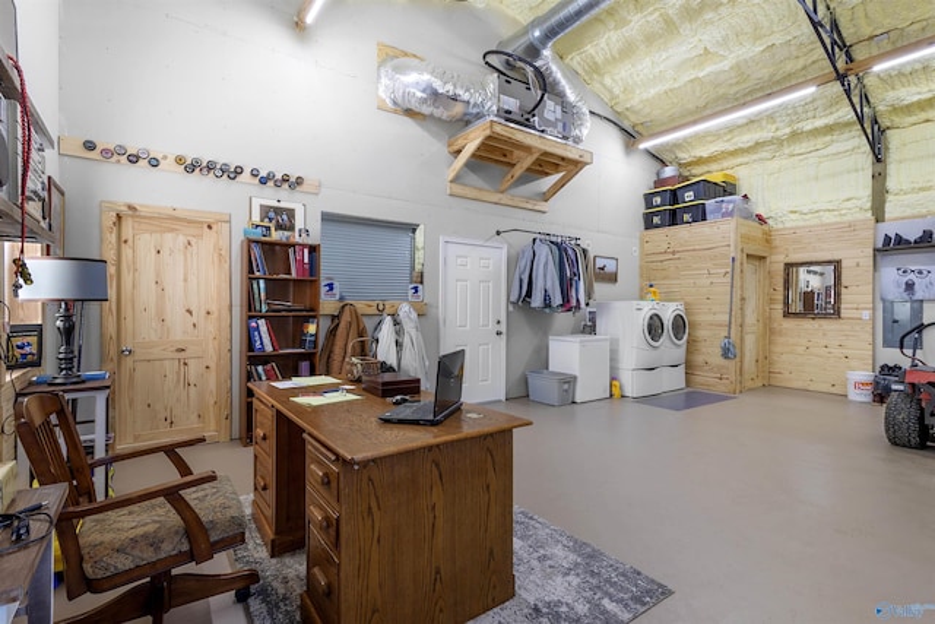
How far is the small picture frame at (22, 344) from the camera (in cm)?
249.9
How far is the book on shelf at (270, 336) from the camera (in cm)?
405.9
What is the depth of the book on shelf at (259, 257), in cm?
398.2
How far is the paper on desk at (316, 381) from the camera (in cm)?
269.5
